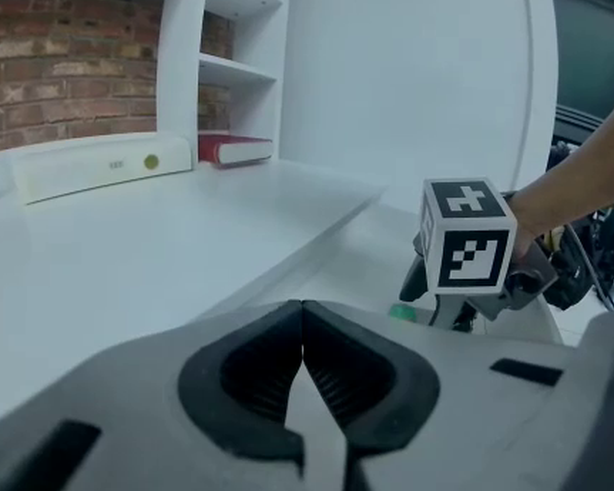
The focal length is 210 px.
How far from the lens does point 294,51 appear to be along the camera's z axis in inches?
28.10

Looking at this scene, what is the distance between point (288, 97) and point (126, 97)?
67.8 centimetres

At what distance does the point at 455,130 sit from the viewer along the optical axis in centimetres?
57.0

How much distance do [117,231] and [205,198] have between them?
13.0 cm

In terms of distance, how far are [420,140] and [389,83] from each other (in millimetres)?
238

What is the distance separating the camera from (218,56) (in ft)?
1.865

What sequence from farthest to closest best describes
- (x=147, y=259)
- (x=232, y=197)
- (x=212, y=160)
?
(x=212, y=160), (x=232, y=197), (x=147, y=259)

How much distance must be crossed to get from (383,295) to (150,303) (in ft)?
0.987

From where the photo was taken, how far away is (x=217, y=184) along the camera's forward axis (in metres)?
0.345

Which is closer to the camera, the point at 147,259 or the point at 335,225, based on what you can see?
the point at 147,259

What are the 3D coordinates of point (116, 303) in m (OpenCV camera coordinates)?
(-0.124, 0.045, 0.115)

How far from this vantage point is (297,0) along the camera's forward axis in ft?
1.898

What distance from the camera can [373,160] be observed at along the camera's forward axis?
76.0cm

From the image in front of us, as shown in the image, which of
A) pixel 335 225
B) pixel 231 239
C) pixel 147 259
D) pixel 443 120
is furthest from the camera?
pixel 443 120

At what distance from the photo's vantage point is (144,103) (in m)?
0.463

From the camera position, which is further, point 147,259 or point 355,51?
point 355,51

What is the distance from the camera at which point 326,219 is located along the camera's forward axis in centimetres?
27.1

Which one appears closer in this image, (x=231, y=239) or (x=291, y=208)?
(x=231, y=239)

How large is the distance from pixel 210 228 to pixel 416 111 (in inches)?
29.92

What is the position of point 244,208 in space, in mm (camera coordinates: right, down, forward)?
(-83, -47, 273)

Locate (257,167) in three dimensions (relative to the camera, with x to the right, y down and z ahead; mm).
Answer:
(-123, -189, 492)

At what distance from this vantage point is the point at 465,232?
0.469 ft

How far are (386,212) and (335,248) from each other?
180mm
